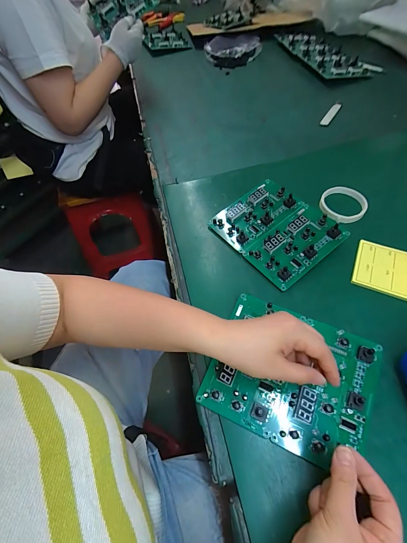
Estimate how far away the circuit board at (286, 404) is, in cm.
36.0
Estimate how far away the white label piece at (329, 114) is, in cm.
77.5
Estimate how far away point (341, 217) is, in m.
0.54
